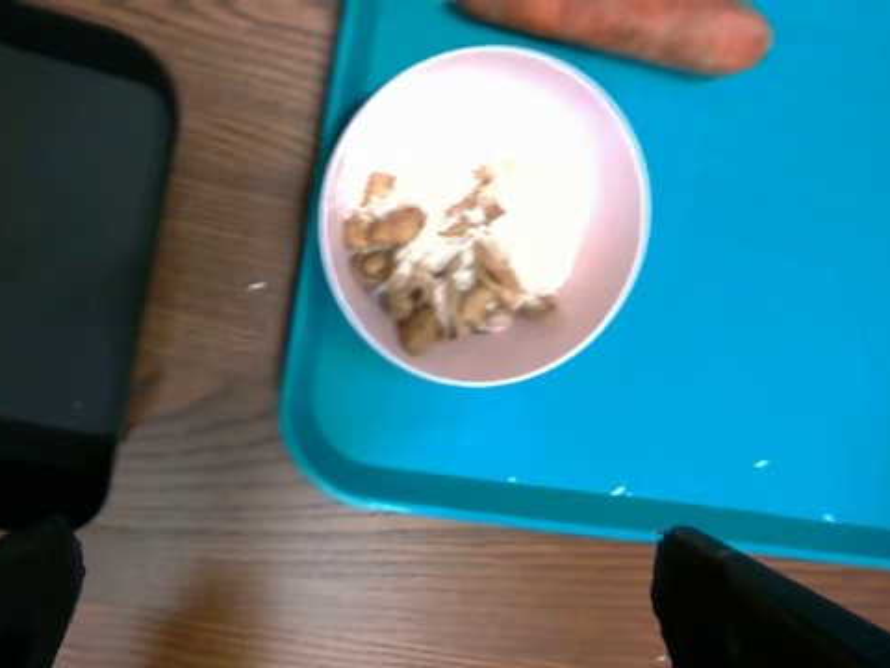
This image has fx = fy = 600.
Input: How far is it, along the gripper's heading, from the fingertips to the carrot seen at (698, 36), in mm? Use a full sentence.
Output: Along the gripper's pointing direction, the carrot seen at (698, 36) lies ahead of the fingertips by 187 mm.
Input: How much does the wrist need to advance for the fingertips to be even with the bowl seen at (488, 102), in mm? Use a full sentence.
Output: To be level with the bowl seen at (488, 102), the gripper must still advance 167 mm.
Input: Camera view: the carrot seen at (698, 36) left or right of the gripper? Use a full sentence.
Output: In this image, the carrot seen at (698, 36) sits on the gripper's right.
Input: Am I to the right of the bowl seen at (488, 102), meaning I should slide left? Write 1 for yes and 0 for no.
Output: 0
